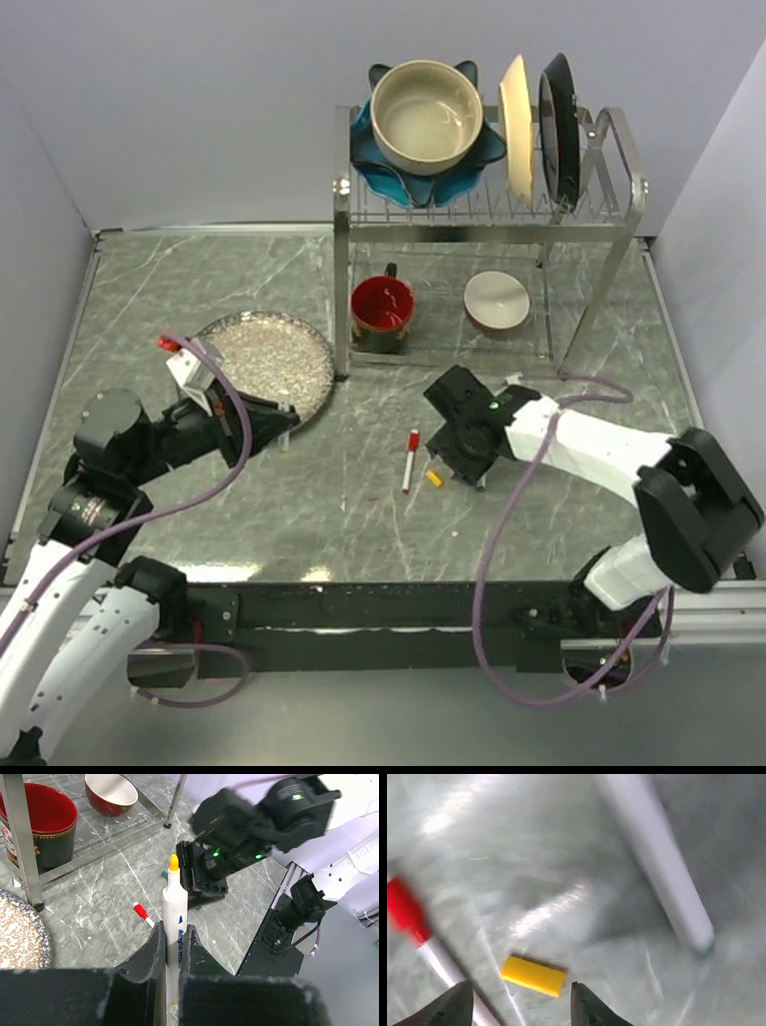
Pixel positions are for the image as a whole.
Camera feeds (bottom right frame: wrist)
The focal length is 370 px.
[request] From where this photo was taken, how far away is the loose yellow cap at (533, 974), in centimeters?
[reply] 18 cm.
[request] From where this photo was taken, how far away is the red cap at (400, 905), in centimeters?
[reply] 17 cm.
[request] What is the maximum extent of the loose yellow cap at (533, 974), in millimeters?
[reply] 30 mm.
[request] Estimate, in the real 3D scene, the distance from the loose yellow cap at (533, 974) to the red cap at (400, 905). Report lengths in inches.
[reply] 3 in.
